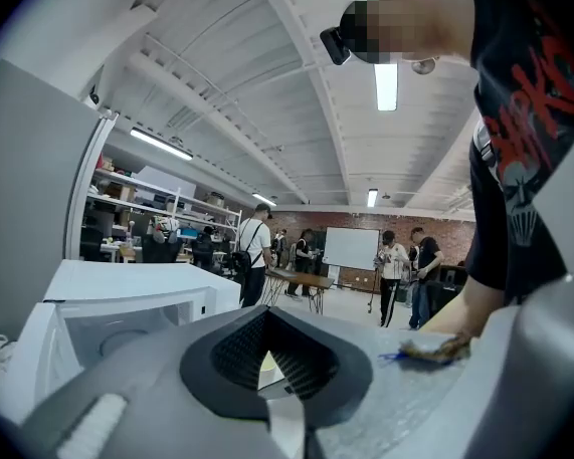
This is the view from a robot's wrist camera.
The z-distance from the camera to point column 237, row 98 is 1.53 meters.
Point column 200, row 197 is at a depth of 5.09 meters.
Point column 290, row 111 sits 1.73 meters from the camera.
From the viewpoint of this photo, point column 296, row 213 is 5.10 meters away.
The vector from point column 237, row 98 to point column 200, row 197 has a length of 4.42 meters.
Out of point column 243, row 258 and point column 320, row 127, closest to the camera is point column 243, row 258.
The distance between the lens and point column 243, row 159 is 3.11 meters.
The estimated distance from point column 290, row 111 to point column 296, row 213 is 3.54 meters.
